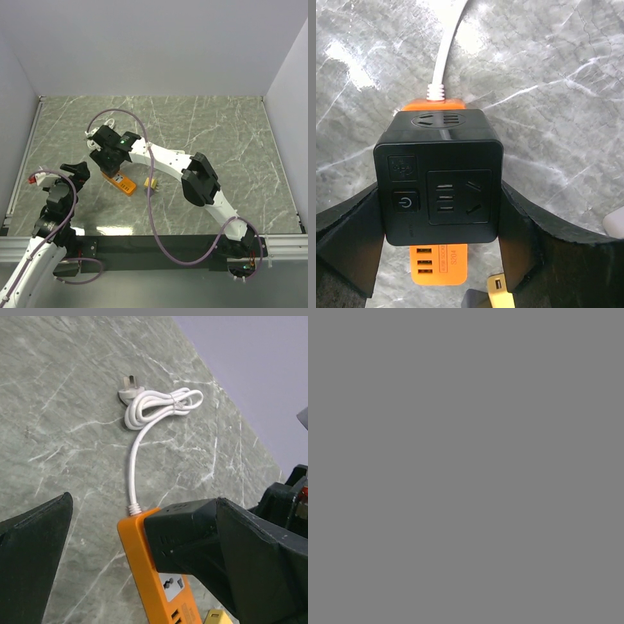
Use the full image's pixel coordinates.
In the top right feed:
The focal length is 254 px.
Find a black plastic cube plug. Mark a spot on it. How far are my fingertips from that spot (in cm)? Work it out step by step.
Where the fingertips would meet: pixel (441, 184), depth ≈ 14.9 cm
Black plastic cube plug: pixel (438, 176), depth ≈ 11.8 cm
Ahead = object depth - fingertip depth = 11.8 - 14.9 = -3.1 cm
Right of the fingertips ≈ 0.0 cm
Down from the fingertips ≈ -0.7 cm
Straight-line distance = √(ahead² + right² + down²) = √((-3.1)² + 0.0² + (-0.7)²) = 3.2 cm
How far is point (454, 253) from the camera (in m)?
0.21
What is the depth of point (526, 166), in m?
0.22
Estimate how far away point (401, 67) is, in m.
0.20
